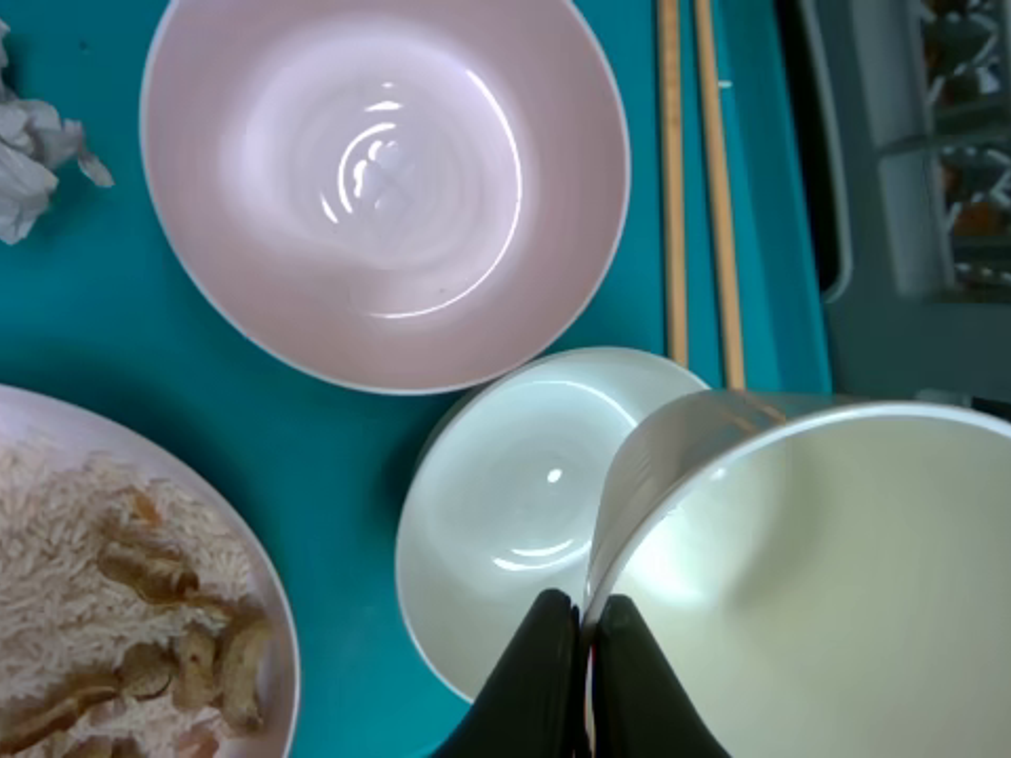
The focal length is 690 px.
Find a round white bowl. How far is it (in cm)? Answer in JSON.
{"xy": [500, 527], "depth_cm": 24.4}
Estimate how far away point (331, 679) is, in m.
0.23
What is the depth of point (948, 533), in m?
0.12
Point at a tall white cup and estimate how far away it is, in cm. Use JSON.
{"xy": [900, 569], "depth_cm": 12.8}
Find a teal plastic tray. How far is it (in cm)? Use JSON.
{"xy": [57, 295], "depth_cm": 18.5}
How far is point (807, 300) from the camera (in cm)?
27.2
